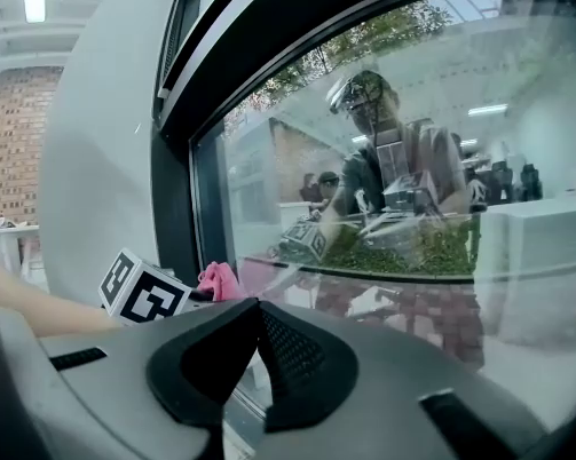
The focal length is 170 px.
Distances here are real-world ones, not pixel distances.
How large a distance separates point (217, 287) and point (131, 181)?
0.312 meters

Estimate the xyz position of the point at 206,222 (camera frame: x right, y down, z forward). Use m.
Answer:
(-0.209, -0.017, 0.413)

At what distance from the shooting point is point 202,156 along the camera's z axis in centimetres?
38.1

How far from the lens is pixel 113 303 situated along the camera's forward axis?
0.354 ft

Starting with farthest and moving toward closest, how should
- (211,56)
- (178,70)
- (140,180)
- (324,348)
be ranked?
(140,180)
(178,70)
(211,56)
(324,348)

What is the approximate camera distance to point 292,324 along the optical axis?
0.258 ft

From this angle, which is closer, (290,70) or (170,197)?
(290,70)

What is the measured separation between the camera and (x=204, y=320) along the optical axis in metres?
0.070

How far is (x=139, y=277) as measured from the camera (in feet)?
0.412

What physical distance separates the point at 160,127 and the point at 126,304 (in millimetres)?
378

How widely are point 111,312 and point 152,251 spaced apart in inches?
10.69

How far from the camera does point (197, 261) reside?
40.2cm

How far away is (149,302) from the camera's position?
13.3 cm

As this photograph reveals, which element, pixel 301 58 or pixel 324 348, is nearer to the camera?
pixel 324 348

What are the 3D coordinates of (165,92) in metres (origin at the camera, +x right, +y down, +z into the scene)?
(-0.262, -0.307, 0.251)

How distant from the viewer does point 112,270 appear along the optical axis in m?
0.132

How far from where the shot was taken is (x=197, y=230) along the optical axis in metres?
0.398

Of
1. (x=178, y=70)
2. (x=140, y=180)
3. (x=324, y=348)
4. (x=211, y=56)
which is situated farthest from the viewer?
(x=140, y=180)

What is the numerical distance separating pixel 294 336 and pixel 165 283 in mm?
148

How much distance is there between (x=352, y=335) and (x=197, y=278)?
42.8 cm

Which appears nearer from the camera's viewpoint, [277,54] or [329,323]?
[329,323]

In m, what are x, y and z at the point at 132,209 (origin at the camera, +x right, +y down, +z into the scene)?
(-0.344, -0.038, 0.289)

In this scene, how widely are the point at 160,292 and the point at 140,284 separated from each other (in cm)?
2.3
